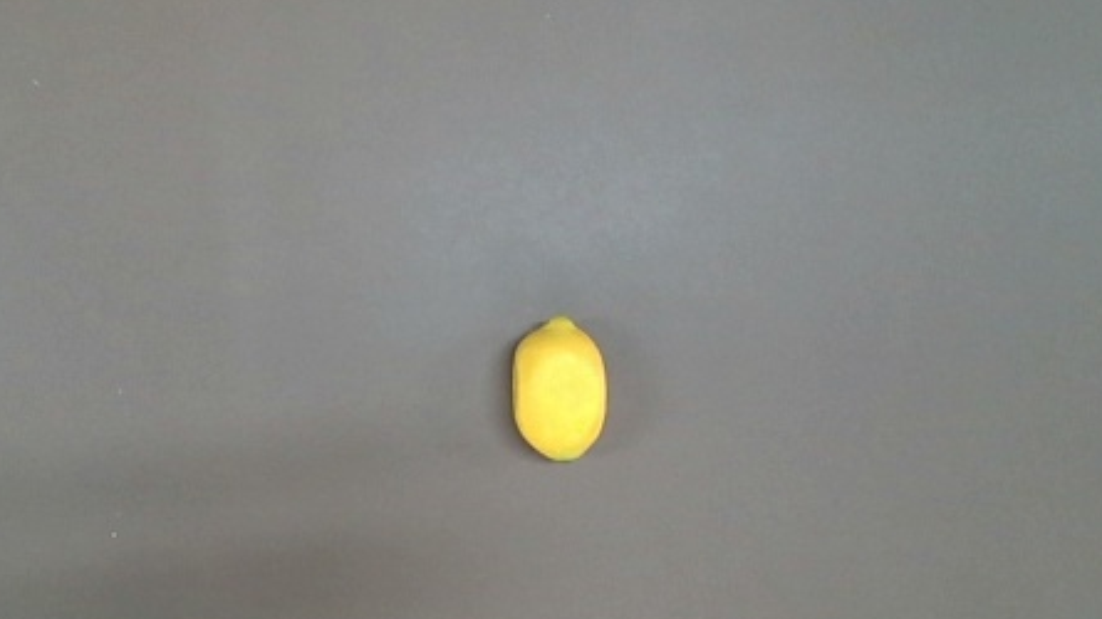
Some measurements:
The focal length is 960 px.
Q: How much is the width of the lemon? Reply in plain English.
A: Close to 0.060 m.
Q: If you measured the lemon with a tape, what would you get along its longest side? Reply in plain English.
A: Probably 0.093 m.
